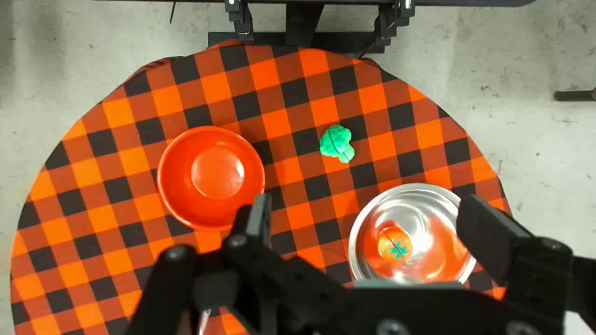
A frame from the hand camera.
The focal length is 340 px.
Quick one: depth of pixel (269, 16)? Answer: From where the picture was taken, pixel (269, 16) is about 48.2 inches away.
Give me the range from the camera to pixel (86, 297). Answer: The estimated depth of pixel (86, 297) from the camera is 23.9 inches.
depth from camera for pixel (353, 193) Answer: Pixel (353, 193) lies at roughly 22.8 inches from the camera.
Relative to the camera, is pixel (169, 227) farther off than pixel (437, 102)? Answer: Nope.
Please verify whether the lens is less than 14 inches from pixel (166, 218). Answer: Nope.
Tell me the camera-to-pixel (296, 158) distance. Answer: Pixel (296, 158) appears at a camera distance of 22.3 inches.
